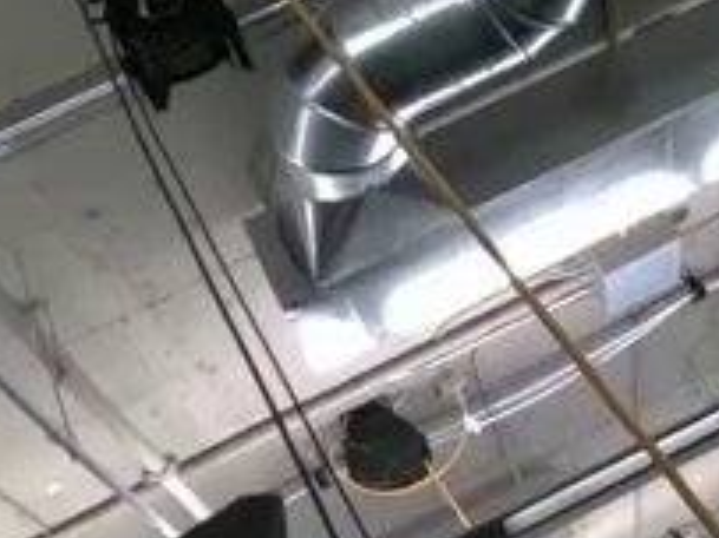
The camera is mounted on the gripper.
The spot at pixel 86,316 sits 2.78 meters from the camera.
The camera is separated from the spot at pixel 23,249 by 2.52 meters.
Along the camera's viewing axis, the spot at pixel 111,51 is 2.26 meters out.
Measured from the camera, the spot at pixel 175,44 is 2.28 meters away.
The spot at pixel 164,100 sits 2.34 meters from the camera.
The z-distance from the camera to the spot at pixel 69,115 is 2.28 meters.
